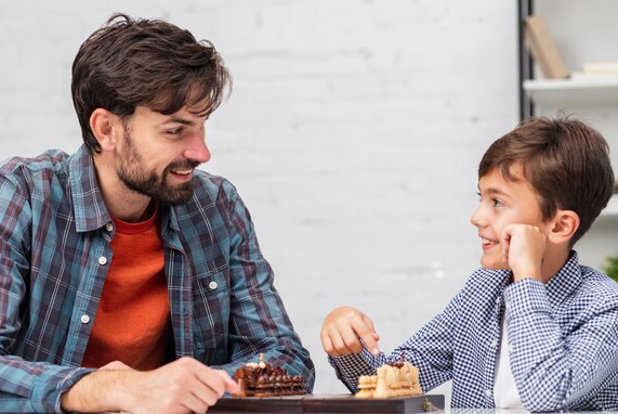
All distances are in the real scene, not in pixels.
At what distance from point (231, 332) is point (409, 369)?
2.14 ft

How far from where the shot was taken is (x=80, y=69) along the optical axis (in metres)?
1.90

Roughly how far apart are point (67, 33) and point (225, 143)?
77 centimetres

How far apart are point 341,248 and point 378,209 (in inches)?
7.5

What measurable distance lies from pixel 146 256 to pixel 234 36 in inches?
73.3

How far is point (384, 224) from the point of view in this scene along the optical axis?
11.3 ft

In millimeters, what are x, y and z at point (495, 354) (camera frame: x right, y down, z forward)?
(313, 248, 1640)

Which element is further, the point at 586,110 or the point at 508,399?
the point at 586,110

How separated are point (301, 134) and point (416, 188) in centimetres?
46

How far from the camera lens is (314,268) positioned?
11.4ft

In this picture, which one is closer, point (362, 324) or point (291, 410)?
point (291, 410)

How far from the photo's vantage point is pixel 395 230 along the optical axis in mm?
3422

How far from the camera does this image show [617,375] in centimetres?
154

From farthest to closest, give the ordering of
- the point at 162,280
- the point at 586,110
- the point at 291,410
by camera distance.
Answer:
the point at 586,110, the point at 162,280, the point at 291,410

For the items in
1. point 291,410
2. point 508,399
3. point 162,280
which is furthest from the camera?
point 162,280

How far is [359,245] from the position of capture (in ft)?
11.3

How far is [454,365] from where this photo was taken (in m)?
1.75

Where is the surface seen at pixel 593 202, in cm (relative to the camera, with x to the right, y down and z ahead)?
(49, -1, 169)

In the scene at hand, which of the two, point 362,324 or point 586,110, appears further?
point 586,110

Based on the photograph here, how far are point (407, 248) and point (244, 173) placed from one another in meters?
0.65

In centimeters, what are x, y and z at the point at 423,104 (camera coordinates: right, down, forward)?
(40, -36, 342)

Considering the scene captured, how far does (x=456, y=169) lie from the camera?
11.1ft

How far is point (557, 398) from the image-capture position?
137 cm
